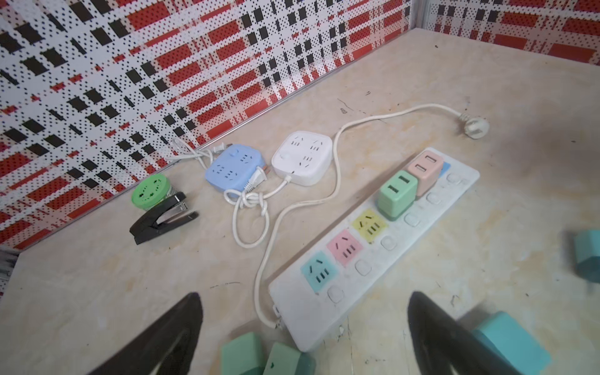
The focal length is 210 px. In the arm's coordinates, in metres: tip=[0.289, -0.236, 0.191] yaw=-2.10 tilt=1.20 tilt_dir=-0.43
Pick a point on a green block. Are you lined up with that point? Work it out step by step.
Green block: pixel (398, 190)
Going straight down, the gripper lands at: (344, 350)
Gap right in the image: about 0.087 m
Gap up in the image: about 0.127 m
Image right, in the arm's axes = (cos(yaw), sin(yaw)) = (cos(-2.10), sin(-2.10)) = (-0.505, -0.863)
Image up, in the arm's axes = (-sin(yaw), cos(yaw)) = (0.863, -0.505)
Move = gap right * image right + gap up * image up = 0.087 * (-0.505, -0.863) + 0.127 * (0.863, -0.505) = (0.066, -0.139) m
Goal = tip + move = (0.289, -0.236) + (0.066, -0.139) = (0.355, -0.375) m
Length of the move = sqrt(0.066^2 + (-0.139)^2) = 0.154 m
Lined up (within 0.02 m)? 0.154 >= 0.02, so no
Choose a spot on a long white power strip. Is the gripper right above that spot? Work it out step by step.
Long white power strip: pixel (322, 285)
Going straight down, the gripper lands at: (344, 350)
Gap right in the image: about -0.014 m
Gap up in the image: about 0.054 m
Image right, in the arm's axes = (cos(yaw), sin(yaw)) = (cos(-2.10), sin(-2.10)) = (-0.505, -0.863)
Image up, in the arm's axes = (-sin(yaw), cos(yaw)) = (0.863, -0.505)
Move = gap right * image right + gap up * image up = -0.014 * (-0.505, -0.863) + 0.054 * (0.863, -0.505) = (0.054, -0.015) m
Goal = tip + move = (0.289, -0.236) + (0.054, -0.015) = (0.343, -0.251) m
Length of the move = sqrt(0.054^2 + (-0.015)^2) = 0.056 m
Lined up (within 0.02 m)? 0.056 >= 0.02, so no
